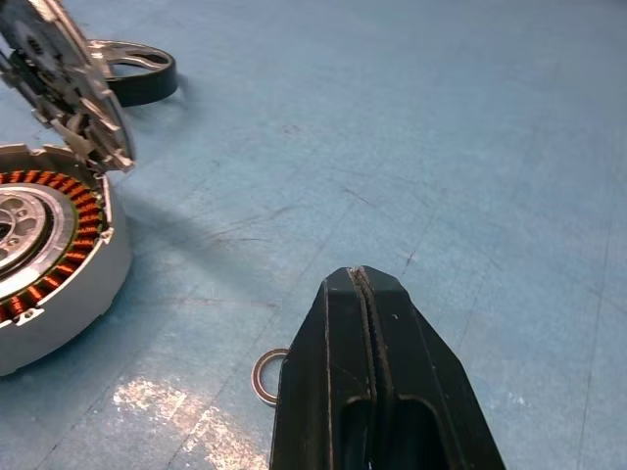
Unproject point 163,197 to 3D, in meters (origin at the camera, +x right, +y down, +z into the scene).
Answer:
(-0.073, -0.020, 0.192)

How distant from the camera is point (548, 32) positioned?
0.330 metres

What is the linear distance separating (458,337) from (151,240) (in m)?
0.139

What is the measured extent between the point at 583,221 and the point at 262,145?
0.173m

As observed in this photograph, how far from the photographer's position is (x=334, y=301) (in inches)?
3.10

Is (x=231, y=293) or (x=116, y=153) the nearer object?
(x=116, y=153)

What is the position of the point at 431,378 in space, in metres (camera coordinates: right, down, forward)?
(0.020, 0.024, 0.064)

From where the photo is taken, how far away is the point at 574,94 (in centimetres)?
26.8

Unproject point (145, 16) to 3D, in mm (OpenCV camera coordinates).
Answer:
(-133, -180, 312)

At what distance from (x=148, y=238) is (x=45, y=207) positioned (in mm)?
42

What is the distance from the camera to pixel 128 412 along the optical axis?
0.132 metres

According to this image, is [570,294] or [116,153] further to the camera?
[570,294]

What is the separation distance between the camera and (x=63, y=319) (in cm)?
12.8

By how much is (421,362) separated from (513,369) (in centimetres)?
10.4

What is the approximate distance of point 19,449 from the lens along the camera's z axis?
0.125m

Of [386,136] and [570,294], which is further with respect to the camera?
[386,136]

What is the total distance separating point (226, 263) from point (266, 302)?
26 millimetres

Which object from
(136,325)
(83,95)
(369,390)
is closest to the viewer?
(369,390)

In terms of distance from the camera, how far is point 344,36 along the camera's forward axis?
297 mm

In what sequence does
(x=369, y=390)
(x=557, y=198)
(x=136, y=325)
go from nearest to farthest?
(x=369, y=390), (x=136, y=325), (x=557, y=198)

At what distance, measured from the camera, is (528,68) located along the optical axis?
0.289 m

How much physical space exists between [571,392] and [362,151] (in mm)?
146

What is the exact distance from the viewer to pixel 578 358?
150mm
